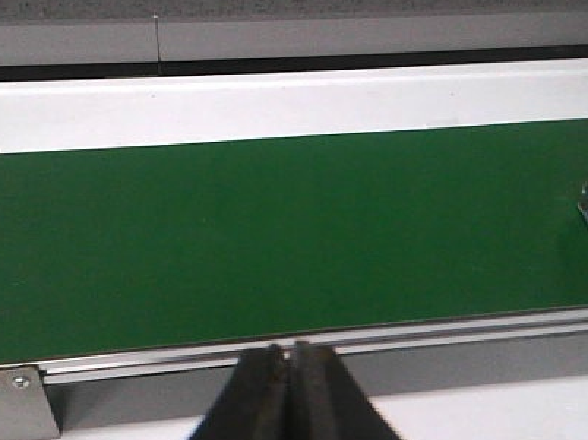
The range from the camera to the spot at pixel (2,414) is 35.3 centimetres.
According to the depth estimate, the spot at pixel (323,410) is 9.0 centimetres from the camera.
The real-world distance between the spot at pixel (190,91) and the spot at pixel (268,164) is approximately 18.3 centimetres.
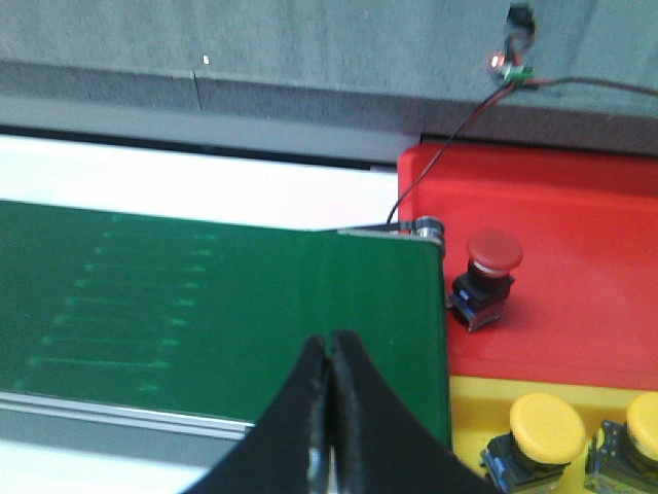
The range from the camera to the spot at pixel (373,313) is 32.4 centimetres.
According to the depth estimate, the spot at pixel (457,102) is 46.3 centimetres from the camera.
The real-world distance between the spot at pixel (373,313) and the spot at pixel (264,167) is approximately 26.4 centimetres.
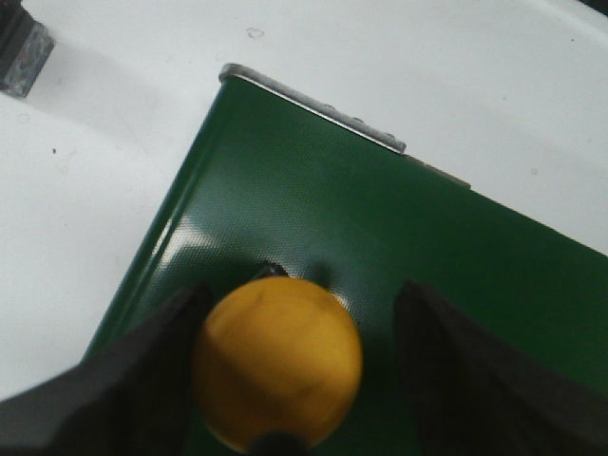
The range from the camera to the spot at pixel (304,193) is 18.3 centimetres.
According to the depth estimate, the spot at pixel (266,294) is 11.0 centimetres from the camera.
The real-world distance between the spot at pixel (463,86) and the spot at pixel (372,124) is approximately 6.0 centimetres.
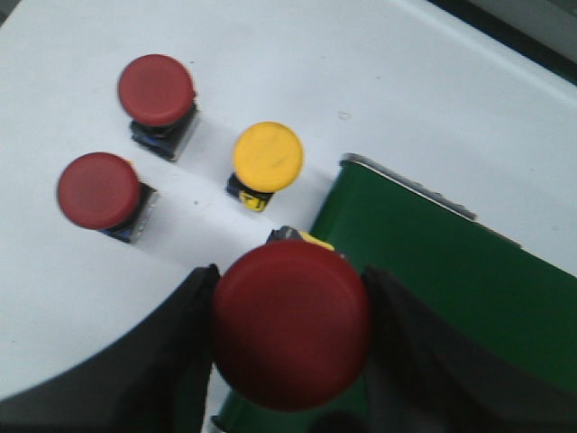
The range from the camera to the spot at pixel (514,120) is 34.3 centimetres.
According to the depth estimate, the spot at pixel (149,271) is 28.3 centimetres from the camera.
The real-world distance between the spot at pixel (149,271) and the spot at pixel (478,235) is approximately 20.0 centimetres.
